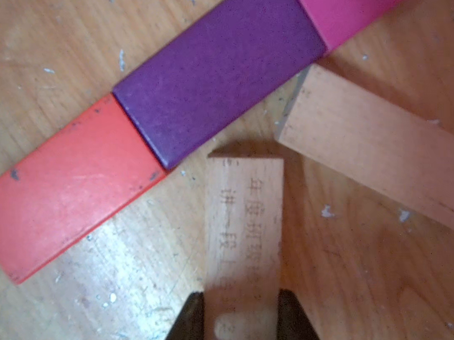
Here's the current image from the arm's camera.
Can you tell how far the red block at (x=95, y=166) is from the camera?
About 0.087m.

Can you tell how far the plain lettered block at (x=343, y=126) is from the camera?
About 0.085m.

Can you tell how far the purple block at (x=242, y=50) is from the camera?
About 0.083m.

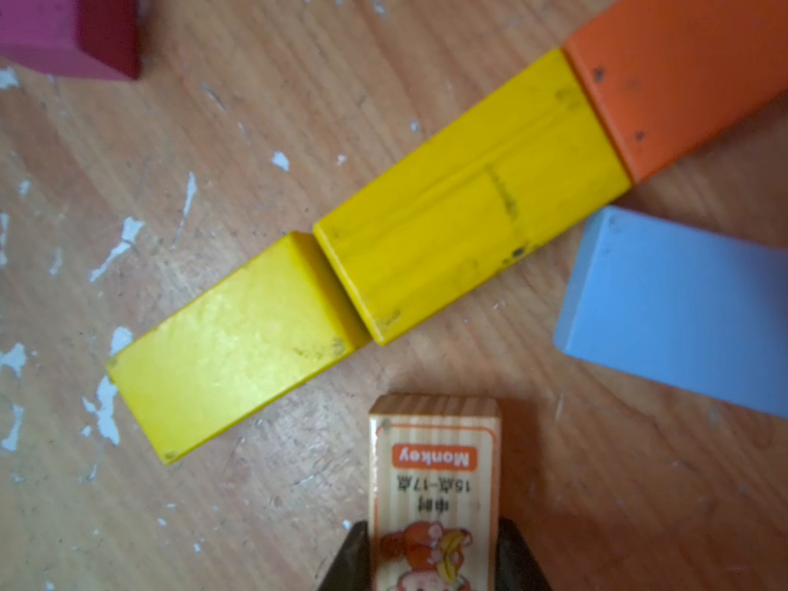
Can you tell how far the monkey block at (x=436, y=437) is from the camera?
About 0.081m.

Can you tell how far the light blue block at (x=779, y=332) is from the camera?
About 0.072m.

Can you tell how far the yellow block at (x=518, y=169) is from the camera?
About 0.075m.

